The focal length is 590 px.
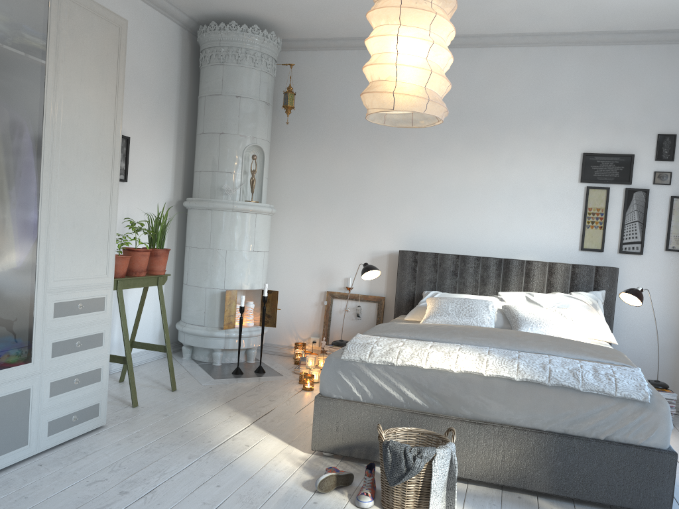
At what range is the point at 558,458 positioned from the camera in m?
2.65

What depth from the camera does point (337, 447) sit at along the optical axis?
2.95 m

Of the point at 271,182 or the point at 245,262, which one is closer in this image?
the point at 245,262

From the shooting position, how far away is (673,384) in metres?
4.48

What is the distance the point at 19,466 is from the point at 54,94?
5.50 ft

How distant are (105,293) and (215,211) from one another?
67.0 inches

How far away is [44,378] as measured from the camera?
9.02ft

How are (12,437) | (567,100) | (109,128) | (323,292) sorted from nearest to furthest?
(12,437), (109,128), (567,100), (323,292)

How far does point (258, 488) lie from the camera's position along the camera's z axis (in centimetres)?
258

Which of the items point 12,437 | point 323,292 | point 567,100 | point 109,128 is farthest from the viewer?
point 323,292

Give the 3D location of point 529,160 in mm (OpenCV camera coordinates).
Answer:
(1527, -846, 4727)

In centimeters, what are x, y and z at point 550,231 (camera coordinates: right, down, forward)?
(169, -27, 470)

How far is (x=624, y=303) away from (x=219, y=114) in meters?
3.51

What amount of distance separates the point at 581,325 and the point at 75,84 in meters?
3.52

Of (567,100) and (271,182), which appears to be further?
(271,182)

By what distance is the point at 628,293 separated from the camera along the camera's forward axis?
156 inches

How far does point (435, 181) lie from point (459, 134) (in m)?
0.44

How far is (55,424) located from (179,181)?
2637mm

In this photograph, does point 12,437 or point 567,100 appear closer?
point 12,437

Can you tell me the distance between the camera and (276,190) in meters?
5.36

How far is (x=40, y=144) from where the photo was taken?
3873 millimetres

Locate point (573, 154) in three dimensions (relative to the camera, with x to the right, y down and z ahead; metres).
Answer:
(1.85, -0.87, 4.63)

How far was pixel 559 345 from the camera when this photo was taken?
3.42 meters
